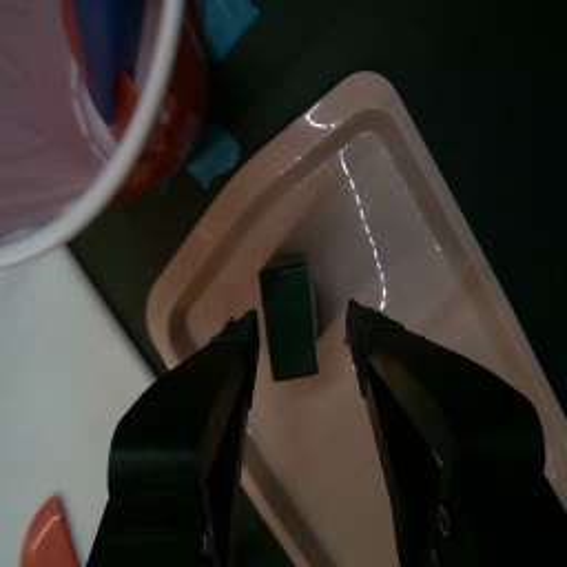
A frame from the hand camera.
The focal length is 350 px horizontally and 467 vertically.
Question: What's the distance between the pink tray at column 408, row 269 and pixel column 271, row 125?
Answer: Approximately 3.7 inches.

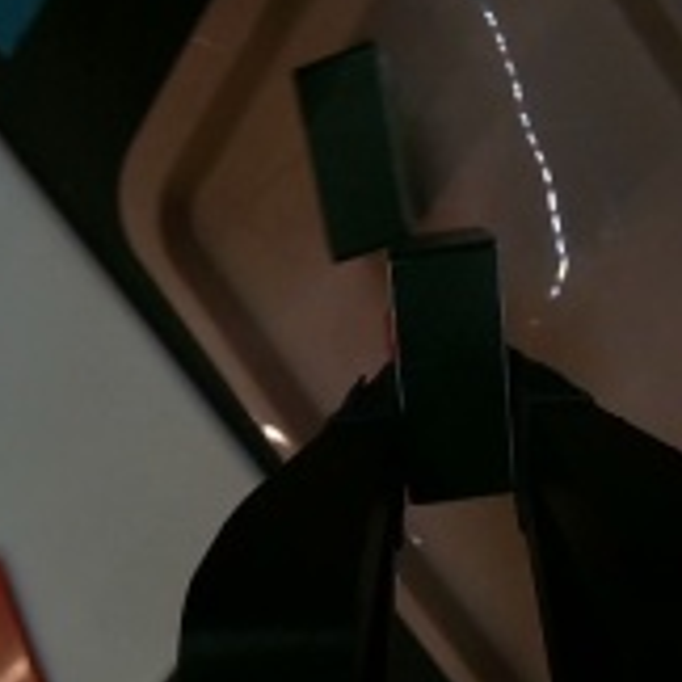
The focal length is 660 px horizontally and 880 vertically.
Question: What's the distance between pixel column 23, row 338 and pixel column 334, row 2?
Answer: Approximately 4.8 inches.

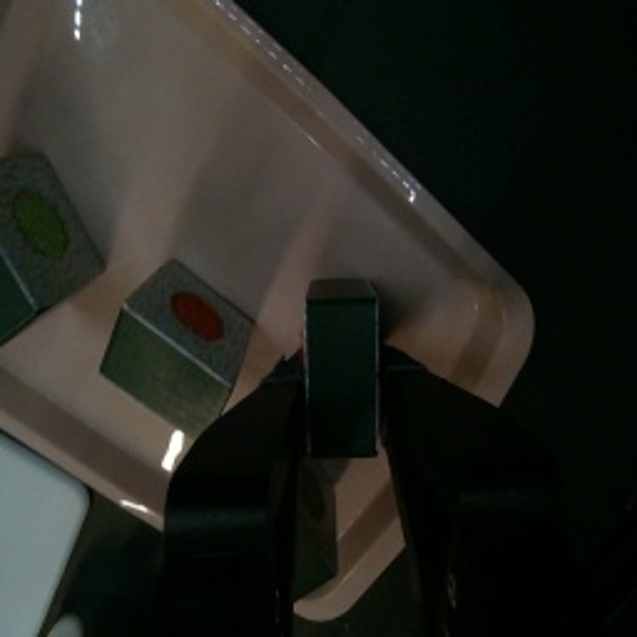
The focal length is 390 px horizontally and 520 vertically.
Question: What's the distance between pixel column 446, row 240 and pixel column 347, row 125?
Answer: Approximately 1.8 inches.

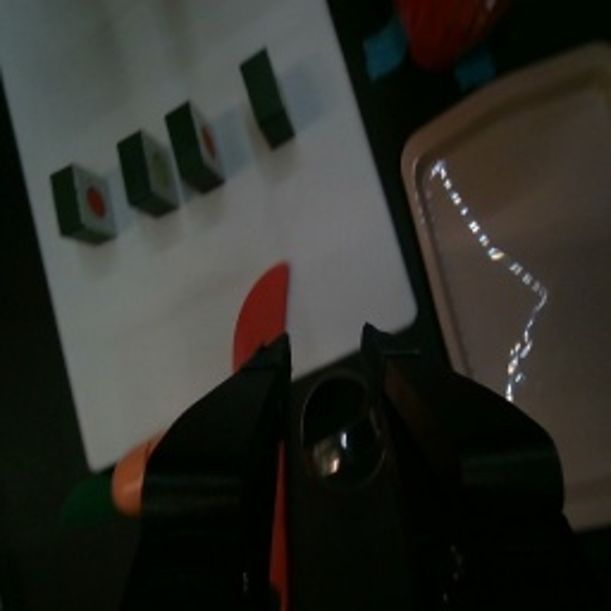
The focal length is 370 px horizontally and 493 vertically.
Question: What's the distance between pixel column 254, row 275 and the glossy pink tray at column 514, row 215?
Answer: Approximately 7.2 inches.

